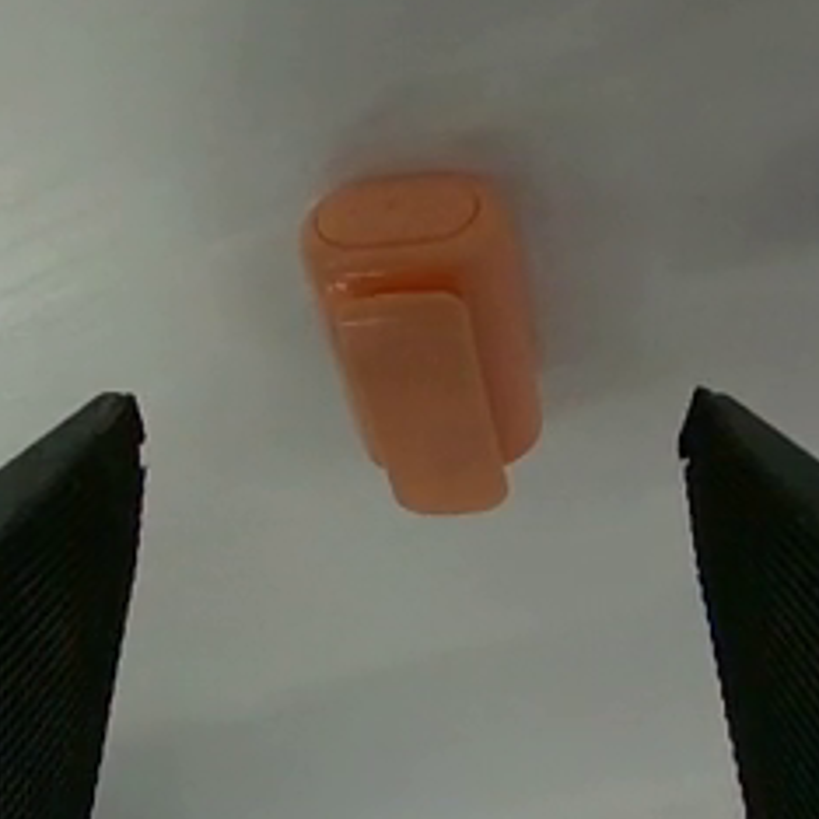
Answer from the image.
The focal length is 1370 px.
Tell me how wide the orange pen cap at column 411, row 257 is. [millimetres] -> 23 mm
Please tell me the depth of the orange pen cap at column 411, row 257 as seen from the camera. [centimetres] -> 15.1 cm
